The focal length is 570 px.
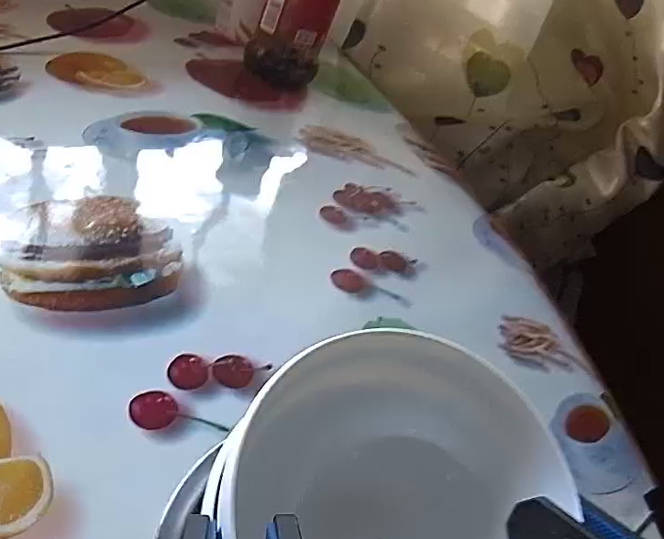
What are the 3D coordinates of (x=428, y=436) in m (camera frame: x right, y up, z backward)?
(0.030, -0.050, -0.165)

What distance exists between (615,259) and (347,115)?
69.2 centimetres

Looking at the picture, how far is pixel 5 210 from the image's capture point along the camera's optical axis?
10.21 inches

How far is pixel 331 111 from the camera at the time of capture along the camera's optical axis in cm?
46.9

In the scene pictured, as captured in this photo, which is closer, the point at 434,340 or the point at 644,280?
the point at 434,340

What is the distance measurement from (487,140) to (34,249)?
1.648ft

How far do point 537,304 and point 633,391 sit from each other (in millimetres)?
698

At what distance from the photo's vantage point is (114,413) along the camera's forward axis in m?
0.206

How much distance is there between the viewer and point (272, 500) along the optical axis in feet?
0.438

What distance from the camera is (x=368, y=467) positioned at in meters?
0.157

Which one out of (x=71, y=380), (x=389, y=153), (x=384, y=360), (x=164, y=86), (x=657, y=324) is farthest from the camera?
(x=657, y=324)

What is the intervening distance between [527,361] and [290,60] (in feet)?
0.990

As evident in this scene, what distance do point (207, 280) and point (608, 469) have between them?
260 millimetres

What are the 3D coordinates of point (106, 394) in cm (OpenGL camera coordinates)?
(-9.1, -4.9, -21.1)

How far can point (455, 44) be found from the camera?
0.572 meters

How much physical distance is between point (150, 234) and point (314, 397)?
0.564ft

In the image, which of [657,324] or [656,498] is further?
[657,324]

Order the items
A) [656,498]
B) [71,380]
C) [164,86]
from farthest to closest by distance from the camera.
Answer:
[164,86], [656,498], [71,380]

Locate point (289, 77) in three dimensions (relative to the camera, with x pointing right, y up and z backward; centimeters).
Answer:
(-3.1, 16.6, -46.5)

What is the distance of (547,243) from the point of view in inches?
24.88

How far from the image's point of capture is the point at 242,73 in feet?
1.531

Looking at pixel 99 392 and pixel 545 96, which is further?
pixel 545 96

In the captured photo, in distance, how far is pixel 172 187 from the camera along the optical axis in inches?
12.55
